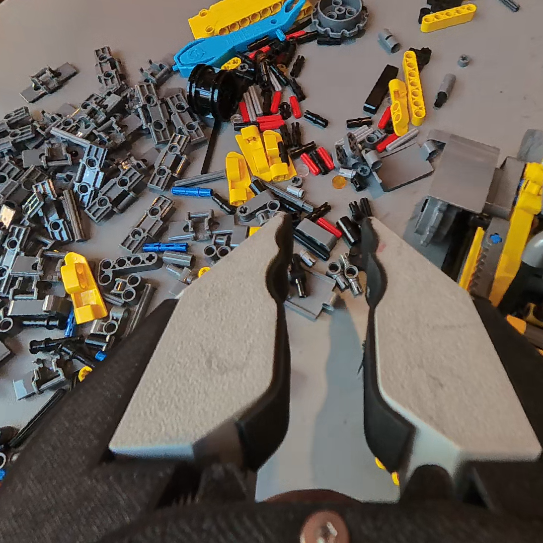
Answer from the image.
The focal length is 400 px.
How far is the surface at [13, 116] located from the surface at [92, 251] (centimeters)? Just the number.
11.0
Is the surface at [422, 300] or the surface at [92, 251] the nearer one?
surface at [422, 300]
Has the surface at [265, 140] got more than 10 centimetres of space between it and the camera?
Yes
